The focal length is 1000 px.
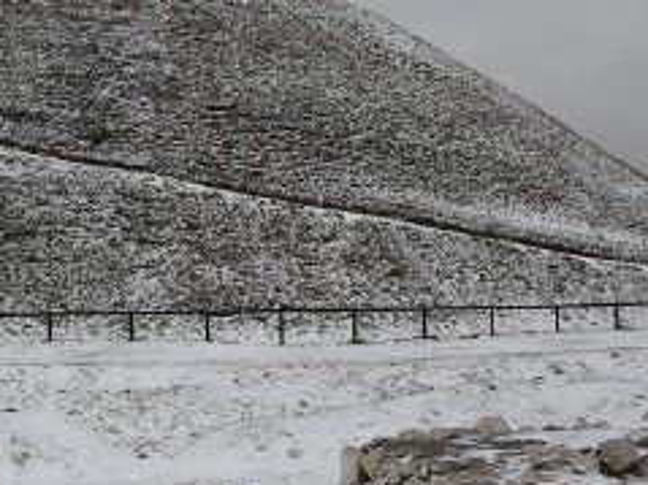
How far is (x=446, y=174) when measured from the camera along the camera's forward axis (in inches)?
1933

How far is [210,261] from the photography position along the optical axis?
36714 mm

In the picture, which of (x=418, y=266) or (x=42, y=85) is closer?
(x=418, y=266)

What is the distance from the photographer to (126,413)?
18493 mm

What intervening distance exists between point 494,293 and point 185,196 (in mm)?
12779

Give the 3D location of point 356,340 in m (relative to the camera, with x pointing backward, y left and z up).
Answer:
(-29.28, -0.87, -2.80)

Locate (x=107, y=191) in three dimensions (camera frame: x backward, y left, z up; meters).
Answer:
(-41.13, 8.98, 2.19)

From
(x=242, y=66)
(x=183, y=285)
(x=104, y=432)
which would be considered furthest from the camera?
(x=242, y=66)

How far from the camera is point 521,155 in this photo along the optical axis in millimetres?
54002

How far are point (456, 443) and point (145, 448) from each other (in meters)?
5.70

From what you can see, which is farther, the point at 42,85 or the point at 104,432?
the point at 42,85

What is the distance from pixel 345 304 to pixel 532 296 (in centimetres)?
771

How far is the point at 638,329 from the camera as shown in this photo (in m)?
34.8

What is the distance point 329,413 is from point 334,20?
1883 inches

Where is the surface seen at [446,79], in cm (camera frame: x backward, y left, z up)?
(-6102, -669, 925)

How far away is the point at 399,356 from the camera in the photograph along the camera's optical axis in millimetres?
25554

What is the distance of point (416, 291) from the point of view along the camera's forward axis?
37.4 meters

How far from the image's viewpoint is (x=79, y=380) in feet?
68.2

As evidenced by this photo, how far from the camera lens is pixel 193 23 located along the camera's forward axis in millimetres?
58803

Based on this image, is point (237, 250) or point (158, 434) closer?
point (158, 434)

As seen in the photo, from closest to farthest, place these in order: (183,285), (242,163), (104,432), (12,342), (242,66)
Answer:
1. (104,432)
2. (12,342)
3. (183,285)
4. (242,163)
5. (242,66)

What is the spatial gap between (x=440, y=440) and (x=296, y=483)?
2279 millimetres

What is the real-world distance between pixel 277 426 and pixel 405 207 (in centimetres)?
2696
